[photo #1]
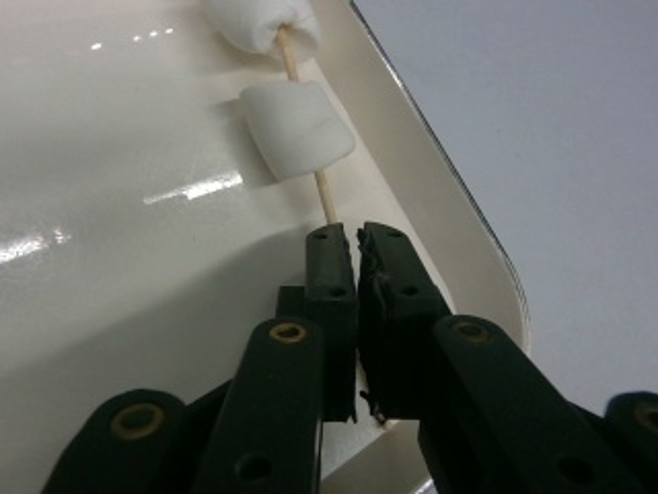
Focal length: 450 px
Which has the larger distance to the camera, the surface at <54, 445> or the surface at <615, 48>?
surface at <615, 48>

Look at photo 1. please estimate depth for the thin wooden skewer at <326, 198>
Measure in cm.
11.4

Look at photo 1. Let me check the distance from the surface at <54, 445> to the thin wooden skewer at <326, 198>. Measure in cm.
7.8

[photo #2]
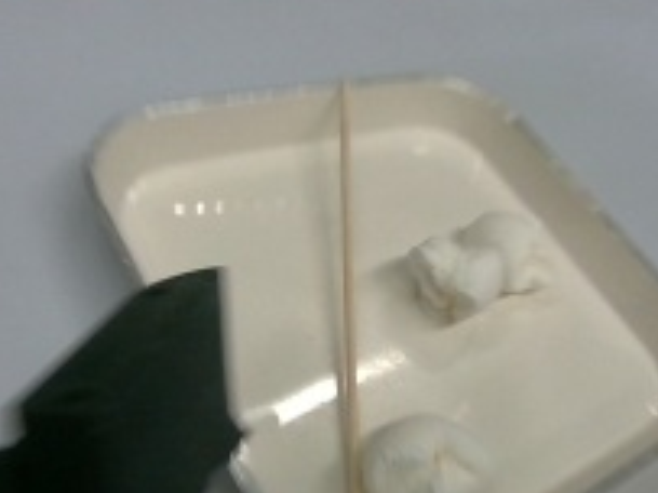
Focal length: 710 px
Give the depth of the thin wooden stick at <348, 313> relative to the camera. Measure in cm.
19.7

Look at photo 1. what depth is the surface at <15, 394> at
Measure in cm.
8.1

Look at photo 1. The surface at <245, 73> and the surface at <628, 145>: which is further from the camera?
surface at <628, 145>

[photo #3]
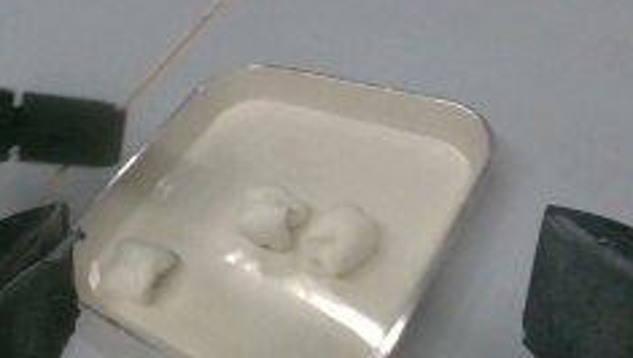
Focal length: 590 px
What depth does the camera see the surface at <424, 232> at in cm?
23.3

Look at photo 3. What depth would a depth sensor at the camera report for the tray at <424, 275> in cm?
20.2

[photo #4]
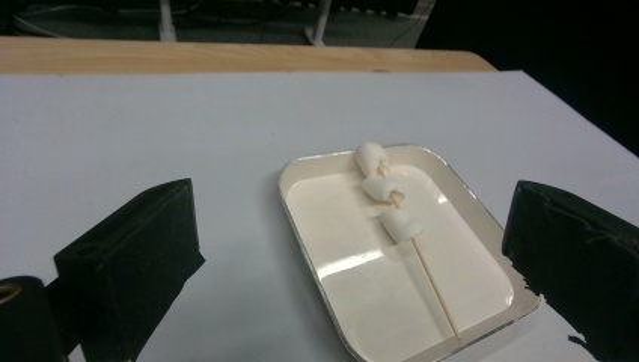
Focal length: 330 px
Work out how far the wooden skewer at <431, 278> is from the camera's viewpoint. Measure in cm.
21.0

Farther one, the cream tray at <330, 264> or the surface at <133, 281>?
cream tray at <330, 264>

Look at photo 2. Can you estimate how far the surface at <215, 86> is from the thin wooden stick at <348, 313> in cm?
10.2

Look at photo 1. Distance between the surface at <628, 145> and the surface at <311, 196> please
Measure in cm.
15.1

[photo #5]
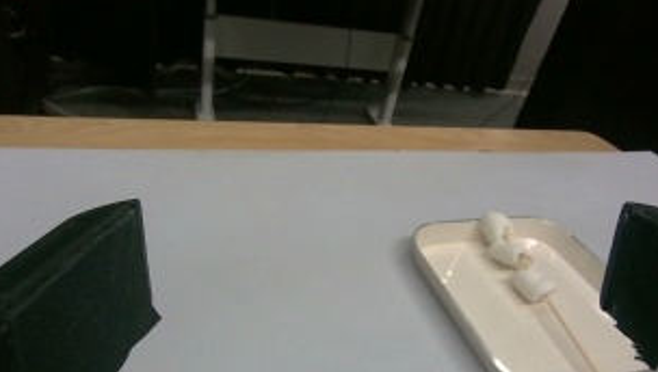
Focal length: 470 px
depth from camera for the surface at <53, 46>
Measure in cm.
171.6

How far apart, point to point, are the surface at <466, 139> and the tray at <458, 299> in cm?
32.3

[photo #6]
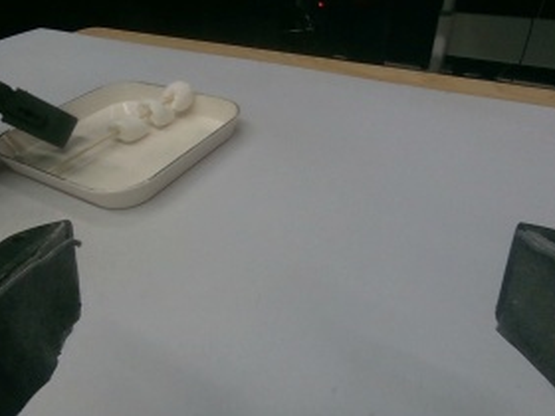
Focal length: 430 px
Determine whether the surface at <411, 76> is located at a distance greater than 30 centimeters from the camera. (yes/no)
Yes.

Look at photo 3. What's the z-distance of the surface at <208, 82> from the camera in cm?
30.1

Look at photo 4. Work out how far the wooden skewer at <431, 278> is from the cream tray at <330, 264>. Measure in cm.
6.6

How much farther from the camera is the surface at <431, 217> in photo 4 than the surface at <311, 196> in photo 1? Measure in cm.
13.3

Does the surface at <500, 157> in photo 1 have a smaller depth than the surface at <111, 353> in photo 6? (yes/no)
Yes.

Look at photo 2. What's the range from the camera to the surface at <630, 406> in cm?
20.0

